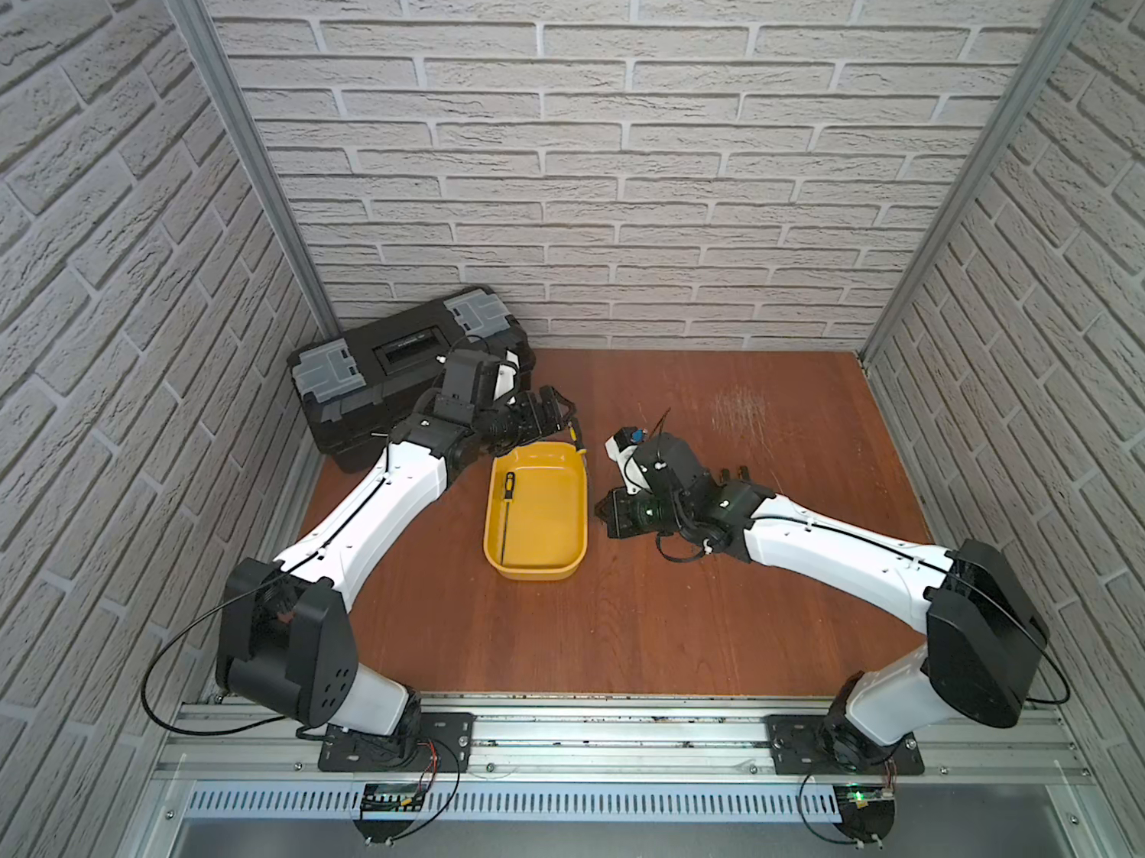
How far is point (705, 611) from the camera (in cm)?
87.6
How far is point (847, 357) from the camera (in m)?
1.243
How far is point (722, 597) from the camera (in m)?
0.890
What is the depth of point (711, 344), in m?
1.266
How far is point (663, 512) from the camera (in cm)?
69.0
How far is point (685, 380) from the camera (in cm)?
119.1
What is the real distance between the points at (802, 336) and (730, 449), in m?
0.359
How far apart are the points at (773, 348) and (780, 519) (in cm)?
78.9
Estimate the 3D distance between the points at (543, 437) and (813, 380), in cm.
72.1
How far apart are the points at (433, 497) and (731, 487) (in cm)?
33.4
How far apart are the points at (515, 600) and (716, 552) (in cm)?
40.7
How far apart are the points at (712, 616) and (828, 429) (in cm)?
47.0
